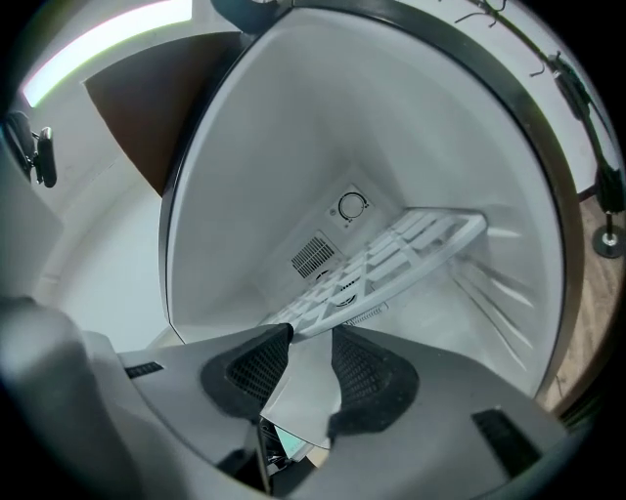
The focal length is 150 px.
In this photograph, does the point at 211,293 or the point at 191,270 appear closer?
the point at 191,270

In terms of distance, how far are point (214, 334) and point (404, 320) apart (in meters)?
0.361

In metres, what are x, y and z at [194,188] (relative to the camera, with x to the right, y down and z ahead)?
(-0.066, -0.034, 0.067)

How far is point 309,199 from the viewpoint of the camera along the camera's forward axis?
20.8cm

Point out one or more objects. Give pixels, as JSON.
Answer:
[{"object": "shelf", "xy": [391, 259]}]

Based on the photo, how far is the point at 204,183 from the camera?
0.230ft

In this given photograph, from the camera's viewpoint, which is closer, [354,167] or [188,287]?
[188,287]

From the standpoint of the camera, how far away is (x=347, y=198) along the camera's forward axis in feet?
0.720

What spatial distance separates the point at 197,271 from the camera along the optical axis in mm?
130

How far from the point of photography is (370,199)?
20.7 centimetres

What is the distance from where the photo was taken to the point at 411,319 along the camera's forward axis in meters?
0.239

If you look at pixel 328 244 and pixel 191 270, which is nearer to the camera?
pixel 191 270

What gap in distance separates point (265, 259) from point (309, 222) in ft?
0.396

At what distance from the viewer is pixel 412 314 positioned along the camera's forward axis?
237 millimetres

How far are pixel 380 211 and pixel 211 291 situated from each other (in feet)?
0.908

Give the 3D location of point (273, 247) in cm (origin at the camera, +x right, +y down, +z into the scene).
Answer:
(-7.0, -0.2, 26.6)

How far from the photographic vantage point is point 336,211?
23.2 cm

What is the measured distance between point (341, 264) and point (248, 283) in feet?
0.713
